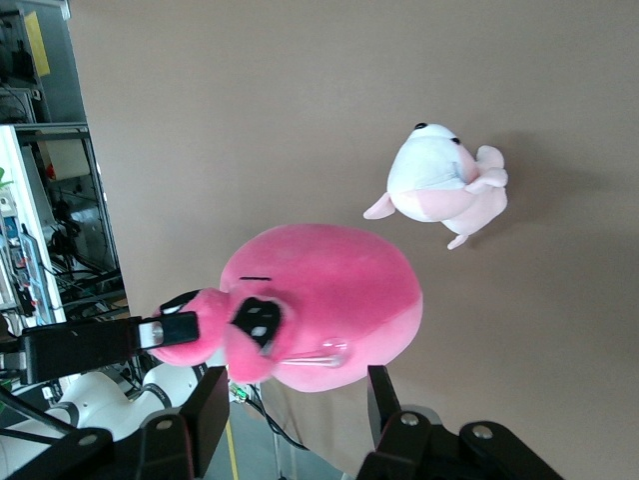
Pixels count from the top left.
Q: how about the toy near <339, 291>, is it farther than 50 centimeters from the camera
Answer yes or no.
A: no
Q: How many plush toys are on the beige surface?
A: There are two plush toys on the surface.
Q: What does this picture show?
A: A robot's black gripper is near a big, bright pink plush toy on a beige surface, with a smaller pale blue and pink plush toy beyond it and equipment and cables off to the left.
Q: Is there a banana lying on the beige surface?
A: No, there isn't one.
